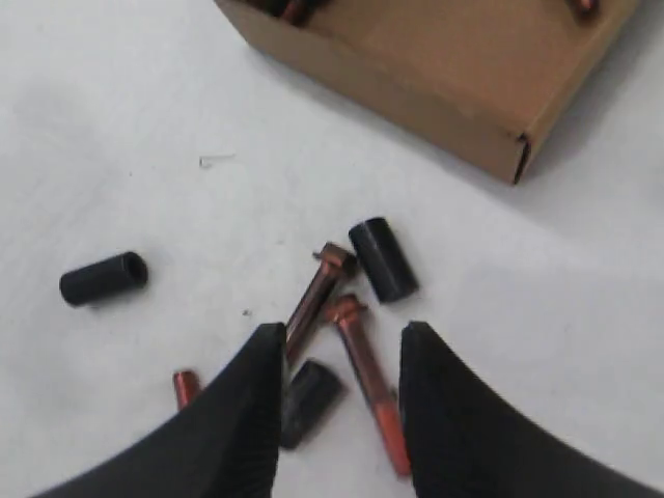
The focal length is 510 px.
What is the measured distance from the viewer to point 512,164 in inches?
7.45

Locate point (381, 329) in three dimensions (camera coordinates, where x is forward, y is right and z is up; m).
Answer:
(0.213, 0.020, -0.043)

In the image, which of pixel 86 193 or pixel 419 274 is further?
pixel 86 193

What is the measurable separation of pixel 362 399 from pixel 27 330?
168 mm

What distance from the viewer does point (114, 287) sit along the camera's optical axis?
23.1 cm

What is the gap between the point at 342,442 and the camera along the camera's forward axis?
0.674 feet

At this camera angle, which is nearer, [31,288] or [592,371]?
[592,371]

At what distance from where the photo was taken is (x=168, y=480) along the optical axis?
61 millimetres

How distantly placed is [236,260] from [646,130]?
0.599 feet

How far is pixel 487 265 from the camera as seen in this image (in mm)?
209

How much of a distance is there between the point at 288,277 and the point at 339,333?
3.7cm

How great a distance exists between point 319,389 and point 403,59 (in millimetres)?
152

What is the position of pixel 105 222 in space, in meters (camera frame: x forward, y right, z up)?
(0.255, -0.114, 0.002)

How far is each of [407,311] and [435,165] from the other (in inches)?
2.56

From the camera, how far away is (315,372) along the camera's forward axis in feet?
0.650

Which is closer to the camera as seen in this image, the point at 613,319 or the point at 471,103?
the point at 613,319

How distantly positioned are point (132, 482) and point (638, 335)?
0.189 metres

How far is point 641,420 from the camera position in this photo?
18.4 centimetres

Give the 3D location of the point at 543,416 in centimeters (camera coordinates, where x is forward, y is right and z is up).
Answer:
(19.2, 7.8, -7.1)

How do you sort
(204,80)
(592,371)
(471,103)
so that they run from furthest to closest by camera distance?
(204,80)
(471,103)
(592,371)

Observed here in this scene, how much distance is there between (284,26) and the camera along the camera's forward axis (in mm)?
202

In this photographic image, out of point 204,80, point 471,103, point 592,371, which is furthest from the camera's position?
point 204,80

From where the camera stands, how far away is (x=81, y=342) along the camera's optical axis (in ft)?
0.794
